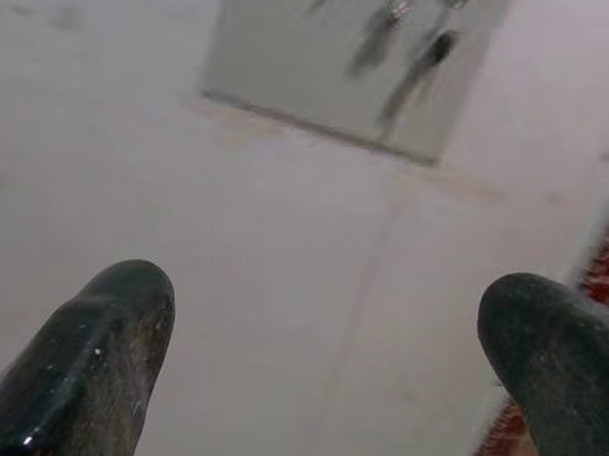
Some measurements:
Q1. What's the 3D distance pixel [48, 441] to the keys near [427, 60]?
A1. ~56.4 centimeters

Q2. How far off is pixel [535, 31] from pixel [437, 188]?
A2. ~20.0 centimeters

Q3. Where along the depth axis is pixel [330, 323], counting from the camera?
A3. ~69.2 centimeters

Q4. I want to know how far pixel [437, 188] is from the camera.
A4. ~63.1 centimeters

